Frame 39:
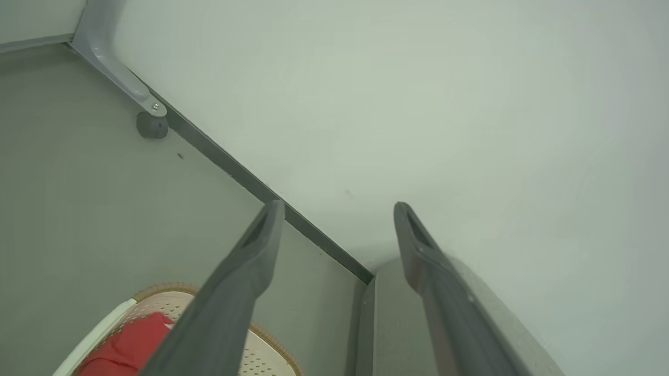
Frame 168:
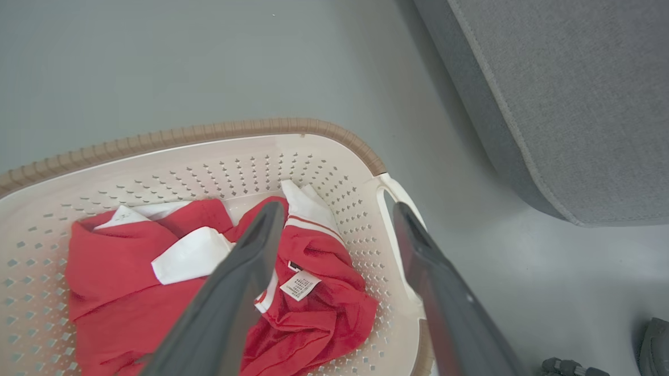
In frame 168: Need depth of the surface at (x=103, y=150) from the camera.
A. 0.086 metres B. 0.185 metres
B. 0.185 metres
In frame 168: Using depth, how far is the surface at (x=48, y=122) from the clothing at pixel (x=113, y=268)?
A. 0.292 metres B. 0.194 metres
B. 0.194 metres
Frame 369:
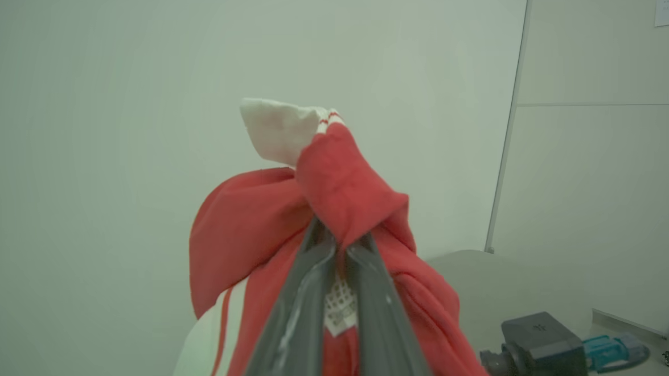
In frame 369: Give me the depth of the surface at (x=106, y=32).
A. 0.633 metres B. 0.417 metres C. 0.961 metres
B. 0.417 metres
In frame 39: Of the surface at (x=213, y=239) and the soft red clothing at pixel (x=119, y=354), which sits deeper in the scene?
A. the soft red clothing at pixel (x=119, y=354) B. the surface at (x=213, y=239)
B. the surface at (x=213, y=239)
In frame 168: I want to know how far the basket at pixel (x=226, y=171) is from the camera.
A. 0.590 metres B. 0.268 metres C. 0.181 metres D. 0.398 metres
B. 0.268 metres
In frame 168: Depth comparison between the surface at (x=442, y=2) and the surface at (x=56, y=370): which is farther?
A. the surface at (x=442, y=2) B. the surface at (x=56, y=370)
A. the surface at (x=442, y=2)
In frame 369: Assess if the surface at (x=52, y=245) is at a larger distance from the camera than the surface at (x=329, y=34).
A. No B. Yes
A. No
